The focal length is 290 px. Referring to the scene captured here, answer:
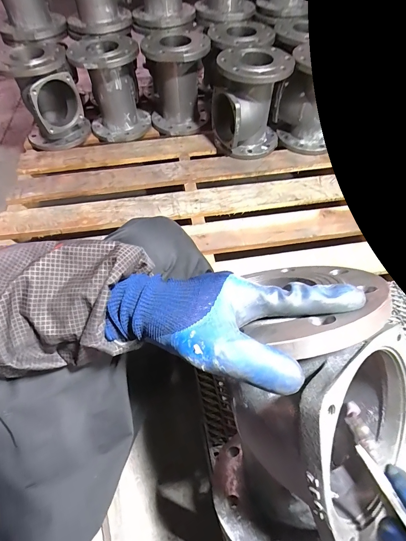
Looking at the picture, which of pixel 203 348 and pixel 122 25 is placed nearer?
pixel 203 348

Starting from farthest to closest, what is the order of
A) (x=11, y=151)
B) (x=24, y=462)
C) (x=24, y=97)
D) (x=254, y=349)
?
(x=11, y=151) > (x=24, y=97) > (x=24, y=462) > (x=254, y=349)

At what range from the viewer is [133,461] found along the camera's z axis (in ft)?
1.93

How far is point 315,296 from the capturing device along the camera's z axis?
0.710ft

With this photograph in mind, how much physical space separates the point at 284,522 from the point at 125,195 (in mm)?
831

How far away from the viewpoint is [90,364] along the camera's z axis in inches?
11.44

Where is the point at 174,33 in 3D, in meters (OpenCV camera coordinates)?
(-0.083, -0.697, 0.842)

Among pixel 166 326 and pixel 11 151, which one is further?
pixel 11 151

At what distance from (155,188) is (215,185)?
0.18 meters

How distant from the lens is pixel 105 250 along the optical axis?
0.797 ft

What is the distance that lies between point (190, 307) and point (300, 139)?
903 millimetres

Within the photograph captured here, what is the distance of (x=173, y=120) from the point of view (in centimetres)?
96.4

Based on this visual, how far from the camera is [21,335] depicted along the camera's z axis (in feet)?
0.79

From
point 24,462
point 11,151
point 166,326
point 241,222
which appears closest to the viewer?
point 166,326

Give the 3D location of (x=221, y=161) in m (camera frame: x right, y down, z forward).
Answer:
(0.060, -0.347, 0.908)

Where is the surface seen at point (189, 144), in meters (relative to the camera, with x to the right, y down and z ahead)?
(-0.044, -0.419, 0.951)

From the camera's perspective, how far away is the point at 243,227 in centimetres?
75.5

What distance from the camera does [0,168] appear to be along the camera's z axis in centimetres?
114.6

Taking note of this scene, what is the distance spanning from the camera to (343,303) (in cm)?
21.2

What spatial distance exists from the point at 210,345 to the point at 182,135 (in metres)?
0.93

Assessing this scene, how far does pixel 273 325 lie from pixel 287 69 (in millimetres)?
777

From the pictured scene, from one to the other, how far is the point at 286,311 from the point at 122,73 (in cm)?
91.5

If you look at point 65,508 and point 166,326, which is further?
point 65,508
